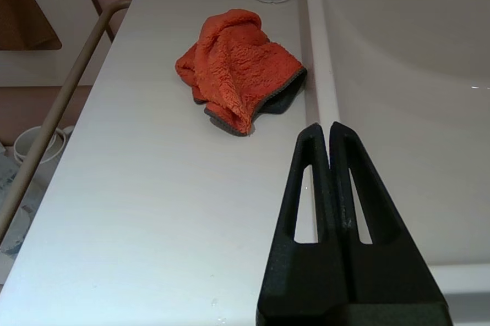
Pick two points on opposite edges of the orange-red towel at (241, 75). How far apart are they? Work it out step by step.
Actual size ≈ 10.2 cm
Edge pixels: (200, 30), (275, 114)
Apparent size = √((275 − 200)² + (114 − 30)²) = 113 px
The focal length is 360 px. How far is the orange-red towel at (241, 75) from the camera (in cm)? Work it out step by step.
Depth = focal length × actual size / apparent size = 360 × 10.2 / 113 = 32.5 cm
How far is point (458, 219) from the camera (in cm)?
33.9
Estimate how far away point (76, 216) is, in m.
0.28
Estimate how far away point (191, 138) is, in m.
0.33
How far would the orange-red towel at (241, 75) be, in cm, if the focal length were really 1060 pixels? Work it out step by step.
Depth = focal length × actual size / apparent size = 1060 × 10.2 / 113 = 95.7 cm
